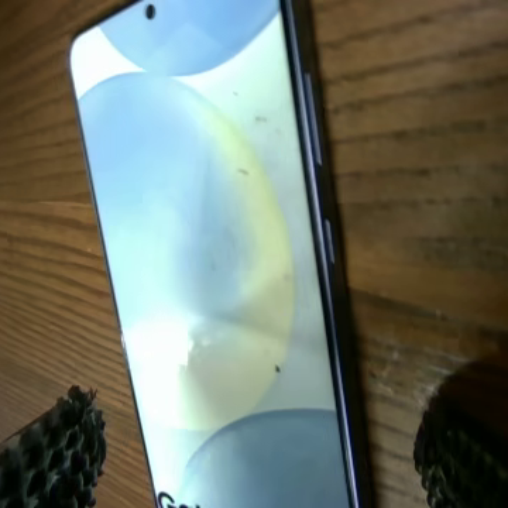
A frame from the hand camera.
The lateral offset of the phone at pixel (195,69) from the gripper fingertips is 0.019 m to the left.
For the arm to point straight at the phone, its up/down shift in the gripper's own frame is 0.065 m up.
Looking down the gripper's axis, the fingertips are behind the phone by 0.046 m.
